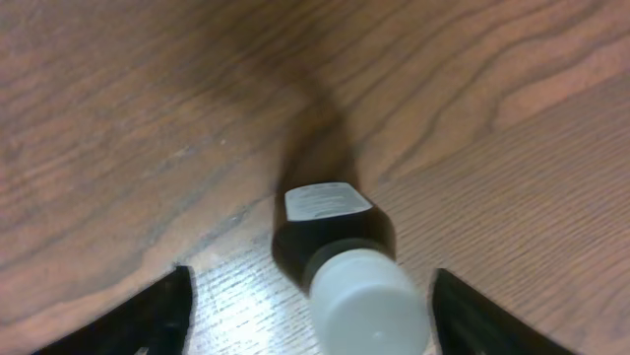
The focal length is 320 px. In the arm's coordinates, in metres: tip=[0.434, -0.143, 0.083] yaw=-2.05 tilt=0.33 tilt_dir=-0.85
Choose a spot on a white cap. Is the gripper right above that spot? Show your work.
White cap: at (368, 307)
Spot straight below the gripper: (311, 293)
Gap right in the image ≈ 0.012 m
Gap up in the image ≈ 0.006 m (as if seen from straight overhead; perspective puts the point's pixel below the landing spot)
Image right, in the arm's axes = (cos(yaw), sin(yaw)) = (cos(-2.05), sin(-2.05)) = (-0.461, -0.887)
Image up, in the arm's axes = (-sin(yaw), cos(yaw)) = (0.887, -0.461)
Move = gap right × image right + gap up × image up = 0.012 × (-0.461, -0.887) + 0.006 × (0.887, -0.461) = (0.000, -0.013) m
New position = tip + move = (0.434, -0.143) + (0.000, -0.013) = (0.434, -0.156) m
Length of the move = √(0.000² + (-0.013)²) = 0.013 m
Lined up (within 0.02 m)? 0.013 < 0.02, so yes
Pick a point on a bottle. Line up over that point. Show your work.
Bottle: at (333, 246)
Spot straight below the gripper: (311, 293)
Gap right in the image ≈ 0.008 m
Gap up in the image ≈ 0.013 m
Image right, in the arm's axes = (cos(yaw), sin(yaw)) = (cos(-2.05), sin(-2.05)) = (-0.461, -0.887)
Image up, in the arm's axes = (-sin(yaw), cos(yaw)) = (0.887, -0.461)
Move = gap right × image right + gap up × image up = 0.008 × (-0.461, -0.887) + 0.013 × (0.887, -0.461) = (0.008, -0.013) m
New position = tip + move = (0.434, -0.143) + (0.008, -0.013) = (0.442, -0.156) m
Length of the move = √(0.008² + (-0.013)²) = 0.015 m
Lined up before the move (within 0.02 m)? 0.015 < 0.02, so yes
